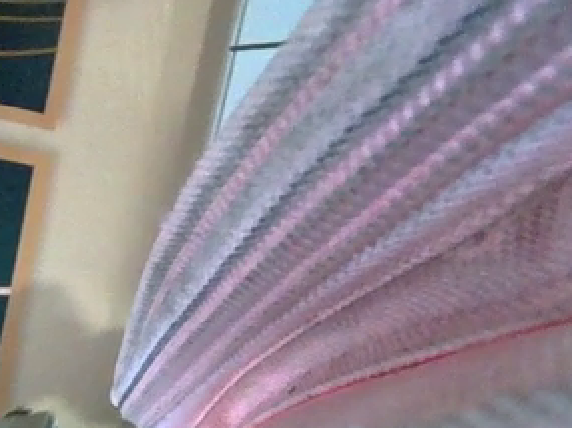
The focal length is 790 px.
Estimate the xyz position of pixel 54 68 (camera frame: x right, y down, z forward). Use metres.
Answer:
(-0.187, -0.118, 0.631)

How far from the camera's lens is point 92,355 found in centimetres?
68.4

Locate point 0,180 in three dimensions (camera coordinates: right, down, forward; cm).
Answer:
(-23.1, -2.9, 62.1)

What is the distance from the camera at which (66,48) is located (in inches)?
24.99

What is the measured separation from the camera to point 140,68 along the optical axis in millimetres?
668

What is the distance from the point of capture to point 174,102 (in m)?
0.687

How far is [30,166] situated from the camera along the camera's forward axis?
2.075 feet

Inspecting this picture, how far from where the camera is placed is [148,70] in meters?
0.671

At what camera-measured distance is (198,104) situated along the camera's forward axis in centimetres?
66.0

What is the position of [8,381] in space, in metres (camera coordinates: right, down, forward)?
(-0.239, 0.144, 0.647)

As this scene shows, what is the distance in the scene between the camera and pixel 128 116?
26.30 inches

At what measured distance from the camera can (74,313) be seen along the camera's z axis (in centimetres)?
67.0
